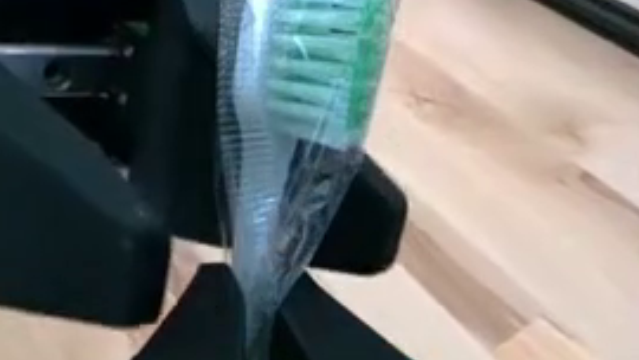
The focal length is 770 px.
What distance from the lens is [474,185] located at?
0.541 meters

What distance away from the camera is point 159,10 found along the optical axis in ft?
0.467

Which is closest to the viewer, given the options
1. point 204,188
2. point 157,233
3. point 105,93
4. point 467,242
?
point 157,233

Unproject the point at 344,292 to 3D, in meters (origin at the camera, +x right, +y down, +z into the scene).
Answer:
(0.014, 0.072, 0.510)

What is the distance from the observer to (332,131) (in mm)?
90

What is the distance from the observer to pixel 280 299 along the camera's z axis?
0.304 ft

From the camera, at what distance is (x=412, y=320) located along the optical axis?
48.9 centimetres

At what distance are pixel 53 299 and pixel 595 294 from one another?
0.443 metres

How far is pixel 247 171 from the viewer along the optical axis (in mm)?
93

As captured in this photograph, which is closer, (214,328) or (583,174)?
(214,328)

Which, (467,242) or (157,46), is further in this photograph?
(467,242)

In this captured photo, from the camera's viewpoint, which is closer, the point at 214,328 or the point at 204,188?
the point at 214,328

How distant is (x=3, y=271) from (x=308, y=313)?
0.035 m

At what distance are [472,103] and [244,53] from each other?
20.17 inches

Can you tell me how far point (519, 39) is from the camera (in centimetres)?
61.1

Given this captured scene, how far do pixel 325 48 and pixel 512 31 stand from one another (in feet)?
1.834

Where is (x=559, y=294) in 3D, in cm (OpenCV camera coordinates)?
(13.7, 6.7, 48.4)

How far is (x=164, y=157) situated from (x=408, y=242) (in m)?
0.400

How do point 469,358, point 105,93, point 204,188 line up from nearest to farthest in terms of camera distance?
point 204,188 < point 105,93 < point 469,358

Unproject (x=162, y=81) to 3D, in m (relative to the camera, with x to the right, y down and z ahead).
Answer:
(-0.029, -0.018, 0.138)

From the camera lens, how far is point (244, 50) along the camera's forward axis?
8.6 cm

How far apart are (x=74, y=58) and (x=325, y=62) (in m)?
0.081

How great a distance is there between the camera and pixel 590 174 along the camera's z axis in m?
0.529
